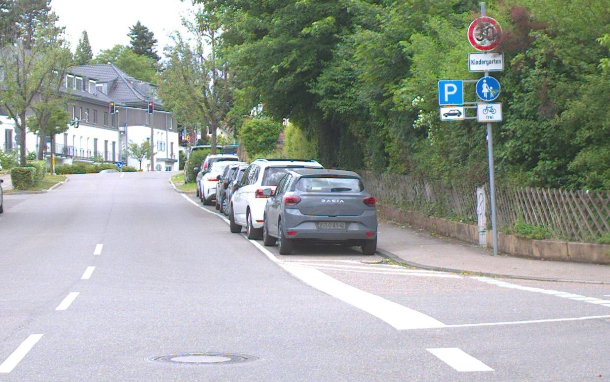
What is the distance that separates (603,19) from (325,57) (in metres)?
17.8

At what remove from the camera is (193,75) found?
2829 inches

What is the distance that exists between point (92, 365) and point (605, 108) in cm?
1612

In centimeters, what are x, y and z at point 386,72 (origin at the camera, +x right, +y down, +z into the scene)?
(179, -260, 3744)

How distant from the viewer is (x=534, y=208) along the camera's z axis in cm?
2838

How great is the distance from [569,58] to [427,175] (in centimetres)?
928

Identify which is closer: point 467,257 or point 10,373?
point 10,373

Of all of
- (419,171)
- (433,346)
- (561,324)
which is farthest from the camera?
(419,171)

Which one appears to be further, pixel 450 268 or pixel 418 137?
pixel 418 137

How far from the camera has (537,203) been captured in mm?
28362

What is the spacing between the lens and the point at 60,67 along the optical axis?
70618 mm

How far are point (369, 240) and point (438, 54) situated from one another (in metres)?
4.30

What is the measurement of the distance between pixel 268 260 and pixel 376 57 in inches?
386

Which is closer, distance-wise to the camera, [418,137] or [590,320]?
[590,320]

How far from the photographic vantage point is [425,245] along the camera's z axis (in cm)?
3177

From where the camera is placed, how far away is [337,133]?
178ft

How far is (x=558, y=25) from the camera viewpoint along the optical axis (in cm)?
2914

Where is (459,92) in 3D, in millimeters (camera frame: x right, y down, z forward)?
(2637, -1676, 29034)

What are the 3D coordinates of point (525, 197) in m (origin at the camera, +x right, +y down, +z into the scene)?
(3.75, 0.11, 28.96)

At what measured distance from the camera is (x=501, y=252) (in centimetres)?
2951

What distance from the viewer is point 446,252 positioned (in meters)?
29.6

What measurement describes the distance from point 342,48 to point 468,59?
1675 centimetres

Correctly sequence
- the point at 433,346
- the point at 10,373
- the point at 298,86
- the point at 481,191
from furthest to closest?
1. the point at 298,86
2. the point at 481,191
3. the point at 433,346
4. the point at 10,373
